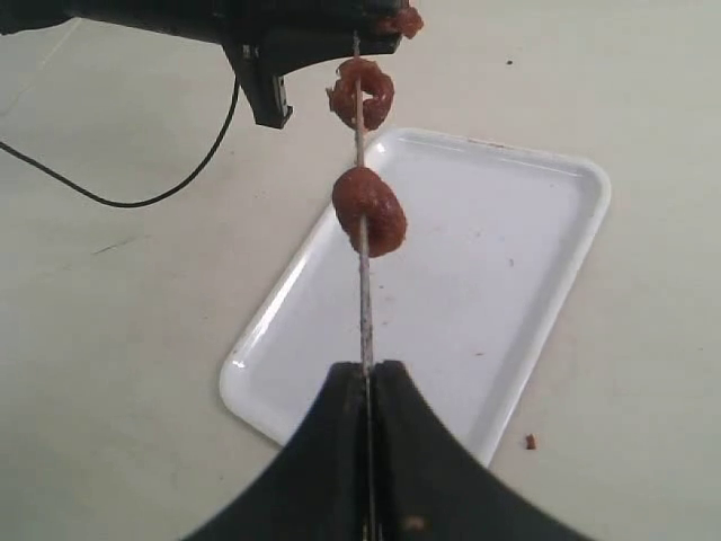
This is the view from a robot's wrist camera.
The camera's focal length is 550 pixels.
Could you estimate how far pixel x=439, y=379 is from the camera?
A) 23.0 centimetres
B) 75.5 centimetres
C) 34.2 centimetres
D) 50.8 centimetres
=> C
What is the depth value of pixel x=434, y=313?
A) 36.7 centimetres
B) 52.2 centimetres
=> A
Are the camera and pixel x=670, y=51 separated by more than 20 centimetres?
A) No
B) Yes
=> B
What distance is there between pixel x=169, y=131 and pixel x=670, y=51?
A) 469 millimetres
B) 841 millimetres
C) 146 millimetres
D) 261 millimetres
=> A
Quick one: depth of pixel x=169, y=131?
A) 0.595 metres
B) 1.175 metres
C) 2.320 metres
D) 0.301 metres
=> A
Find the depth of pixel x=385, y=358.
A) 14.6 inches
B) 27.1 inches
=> A
